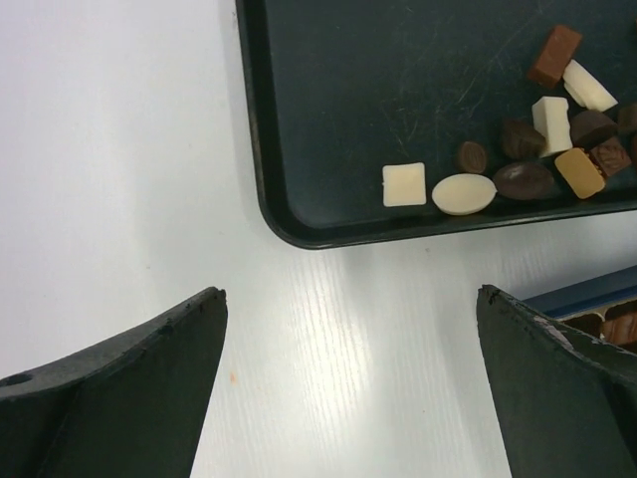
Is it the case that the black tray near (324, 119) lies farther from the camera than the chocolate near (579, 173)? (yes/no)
Yes
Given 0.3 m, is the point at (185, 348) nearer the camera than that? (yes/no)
Yes
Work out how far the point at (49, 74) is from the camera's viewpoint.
0.348 m
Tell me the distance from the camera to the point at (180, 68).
0.328 m
